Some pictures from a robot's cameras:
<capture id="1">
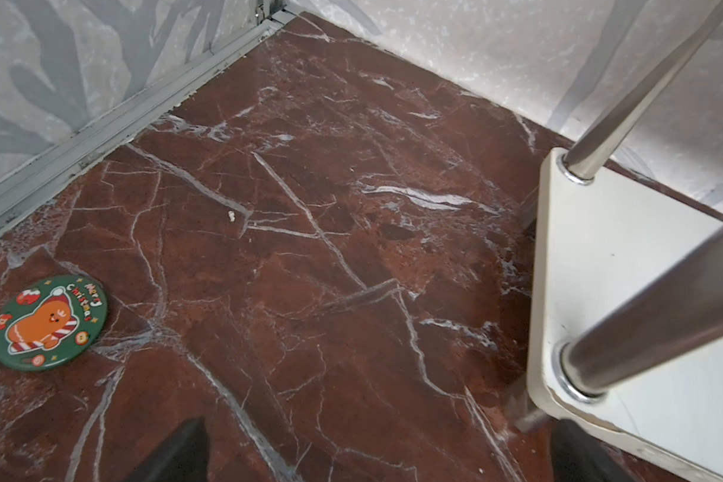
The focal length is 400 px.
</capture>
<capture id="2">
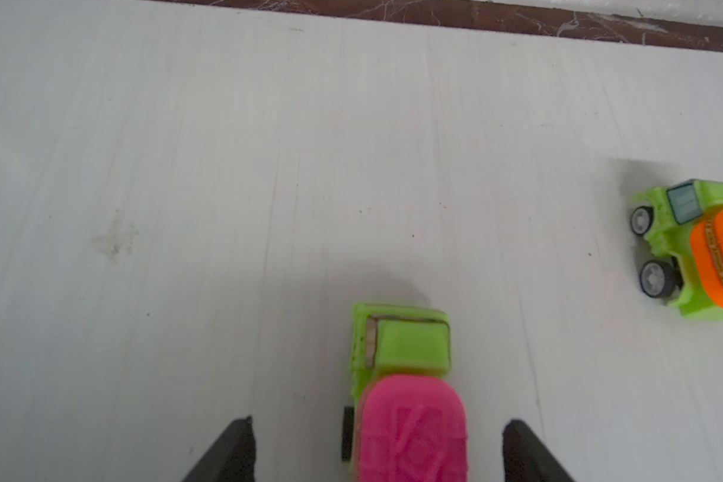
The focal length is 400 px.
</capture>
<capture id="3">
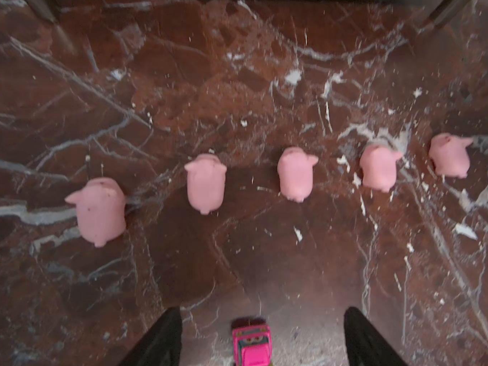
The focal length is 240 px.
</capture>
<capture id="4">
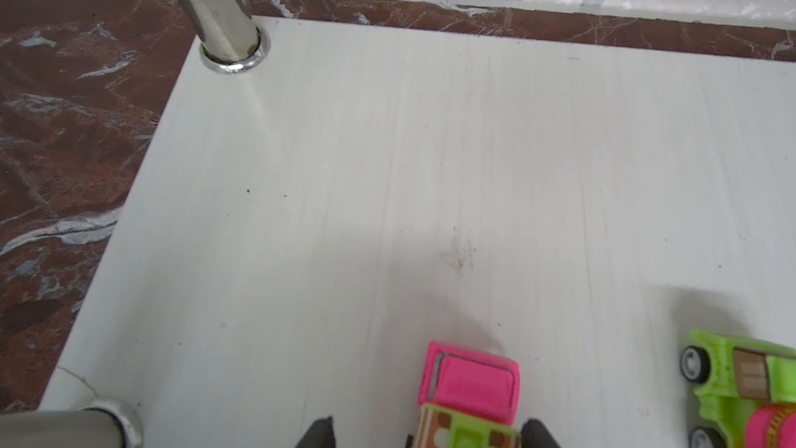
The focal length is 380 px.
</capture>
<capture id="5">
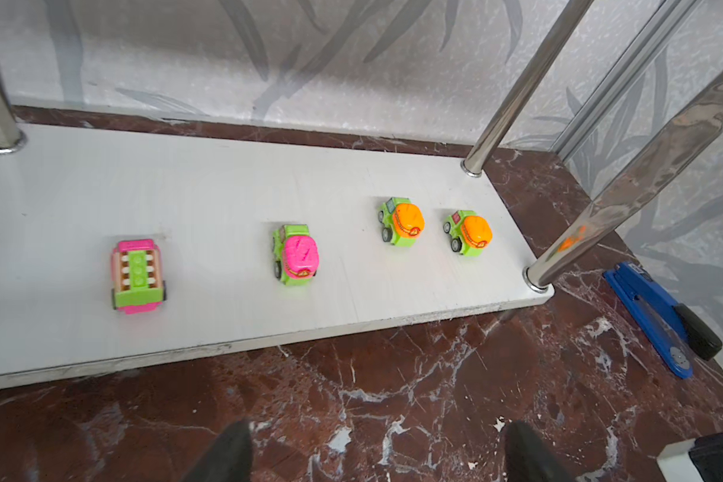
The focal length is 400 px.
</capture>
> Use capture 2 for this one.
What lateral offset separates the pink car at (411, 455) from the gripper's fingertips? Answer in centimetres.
Right by 0.7 cm.
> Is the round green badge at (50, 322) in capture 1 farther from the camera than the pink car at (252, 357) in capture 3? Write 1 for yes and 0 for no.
1
